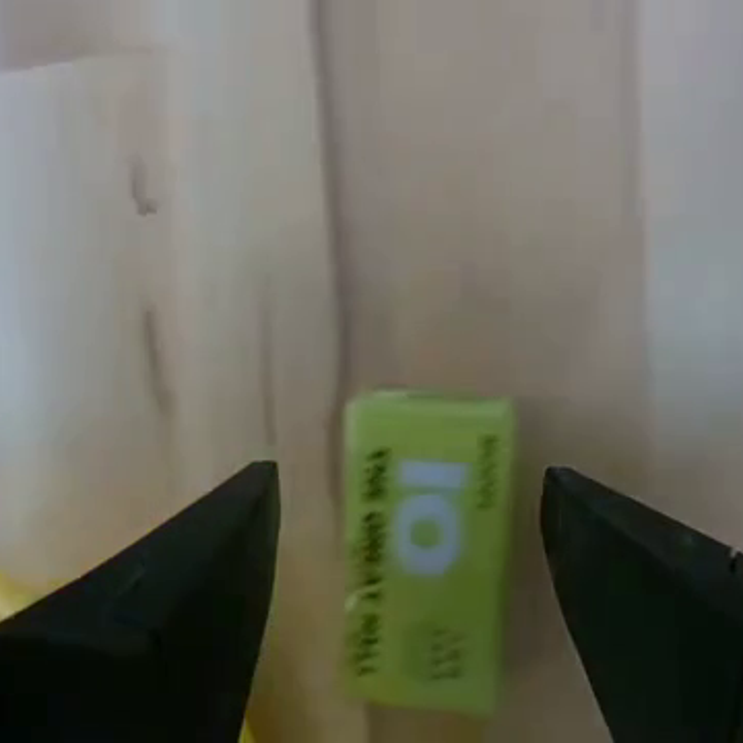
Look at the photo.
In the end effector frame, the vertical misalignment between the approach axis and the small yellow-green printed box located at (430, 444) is 0.7cm up.
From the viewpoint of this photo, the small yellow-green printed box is 11.0cm away.
